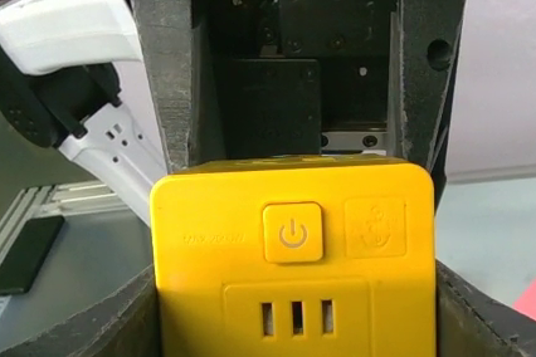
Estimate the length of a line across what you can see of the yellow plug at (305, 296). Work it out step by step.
True size ≈ 5.7 cm
Edge pixels: (159, 304), (435, 289)
Size in pixels = √((435 - 159)² + (304 - 289)²) = 276 px
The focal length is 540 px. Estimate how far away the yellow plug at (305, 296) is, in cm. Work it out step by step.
Depth = focal length × true size / size in pixels = 540 × 5.7 / 276 = 11.2 cm
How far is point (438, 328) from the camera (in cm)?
11.6
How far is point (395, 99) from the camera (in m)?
0.171
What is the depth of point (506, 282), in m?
0.637
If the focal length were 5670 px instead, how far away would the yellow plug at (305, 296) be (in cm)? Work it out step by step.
Depth = focal length × true size / size in pixels = 5670 × 5.7 / 276 = 117.1 cm
